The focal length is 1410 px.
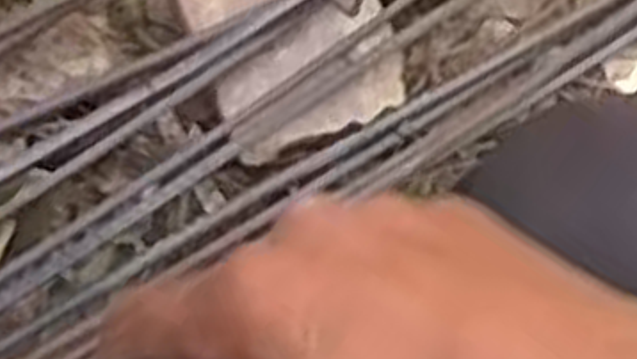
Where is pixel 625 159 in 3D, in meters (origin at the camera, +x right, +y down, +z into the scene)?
(0.093, -0.006, 0.430)

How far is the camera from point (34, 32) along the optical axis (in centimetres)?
93.9

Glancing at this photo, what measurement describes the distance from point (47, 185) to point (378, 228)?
0.590 m

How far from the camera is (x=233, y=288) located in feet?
1.081

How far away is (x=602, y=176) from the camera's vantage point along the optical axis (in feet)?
1.396

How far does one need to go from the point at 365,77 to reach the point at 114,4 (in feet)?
0.599

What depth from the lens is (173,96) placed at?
0.927 m

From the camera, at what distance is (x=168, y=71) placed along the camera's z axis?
927 millimetres

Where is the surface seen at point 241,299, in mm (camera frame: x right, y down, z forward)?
(-18, 28, 327)

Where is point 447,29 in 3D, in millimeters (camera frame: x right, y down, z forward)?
(94, -109, 1033)

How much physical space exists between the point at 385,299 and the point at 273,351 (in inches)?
1.11

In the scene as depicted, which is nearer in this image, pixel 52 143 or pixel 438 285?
pixel 438 285

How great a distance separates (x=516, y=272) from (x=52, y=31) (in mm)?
669

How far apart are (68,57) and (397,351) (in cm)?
67.6

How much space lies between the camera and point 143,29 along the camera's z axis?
3.288 ft

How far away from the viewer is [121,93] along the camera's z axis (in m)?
0.921

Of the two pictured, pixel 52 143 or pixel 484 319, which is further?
pixel 52 143

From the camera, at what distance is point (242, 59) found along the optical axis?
943mm

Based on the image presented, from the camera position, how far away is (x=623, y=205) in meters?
0.416

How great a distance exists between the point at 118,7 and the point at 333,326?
2.292 feet
